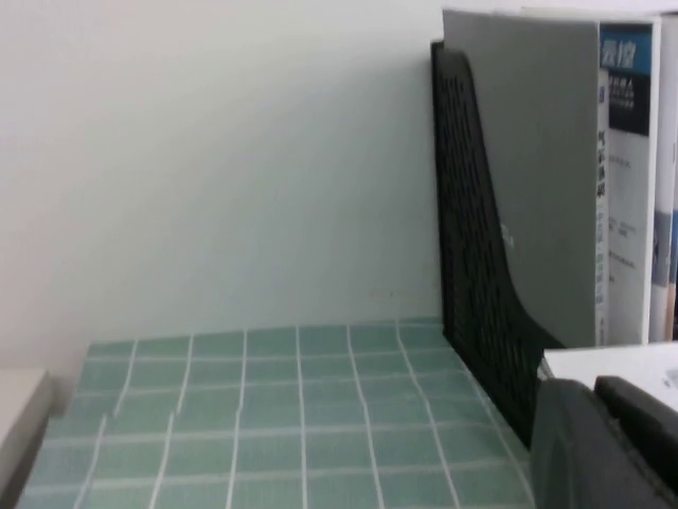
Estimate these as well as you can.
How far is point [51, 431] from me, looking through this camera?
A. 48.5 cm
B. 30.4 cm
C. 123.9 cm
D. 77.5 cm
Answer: A
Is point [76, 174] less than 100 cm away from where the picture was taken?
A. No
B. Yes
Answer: B
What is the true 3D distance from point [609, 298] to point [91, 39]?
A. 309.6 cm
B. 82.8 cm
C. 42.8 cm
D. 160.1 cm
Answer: C
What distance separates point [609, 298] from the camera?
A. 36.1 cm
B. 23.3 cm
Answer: A
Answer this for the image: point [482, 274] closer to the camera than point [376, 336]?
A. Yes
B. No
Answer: A
